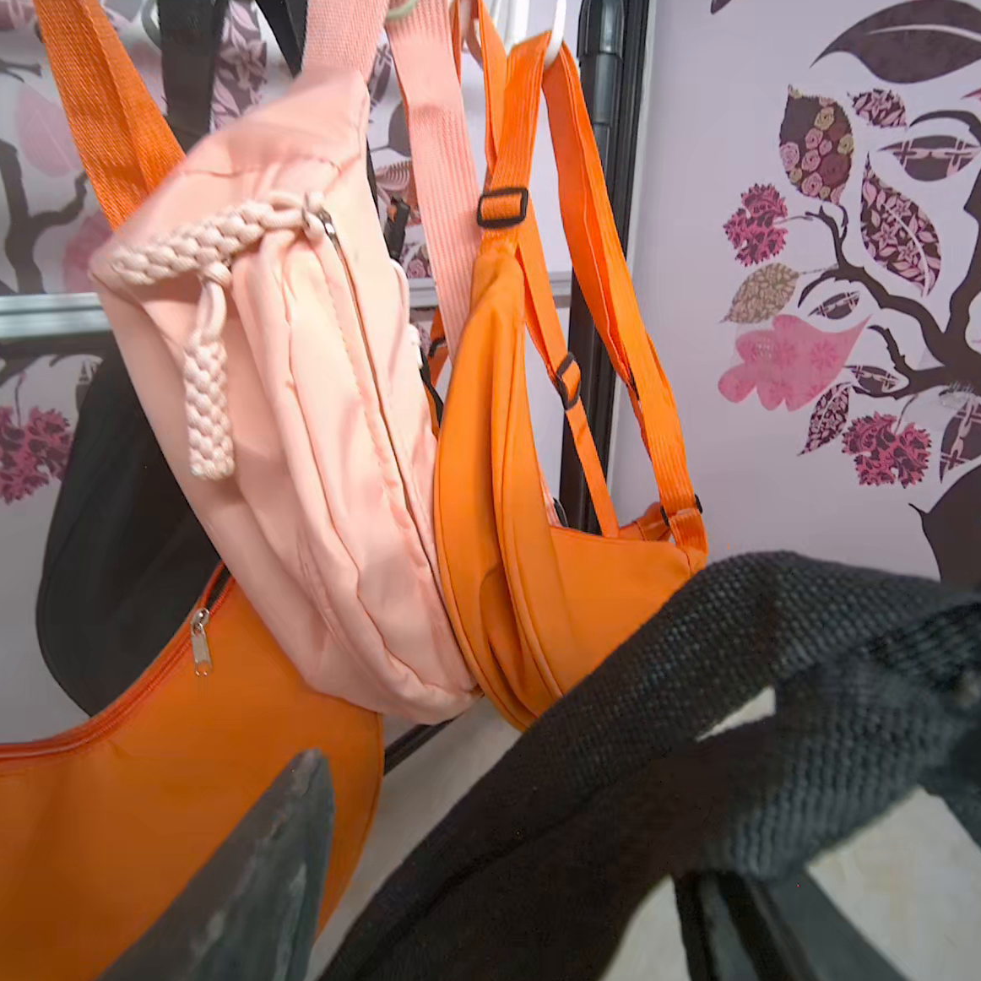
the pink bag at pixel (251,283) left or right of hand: left
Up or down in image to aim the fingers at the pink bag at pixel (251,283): up
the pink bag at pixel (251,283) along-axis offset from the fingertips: 15.7 centimetres
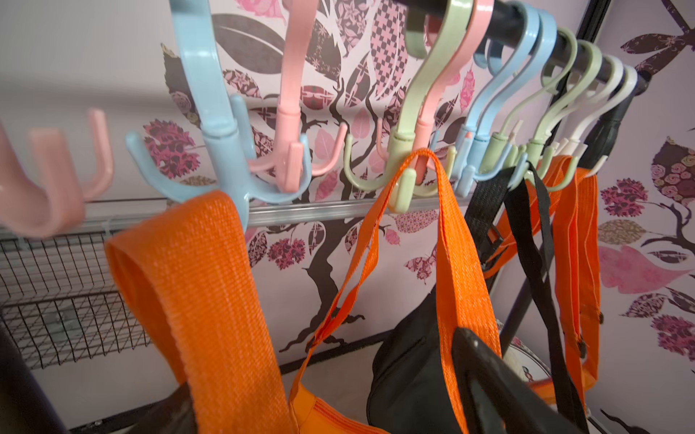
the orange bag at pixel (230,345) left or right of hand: left
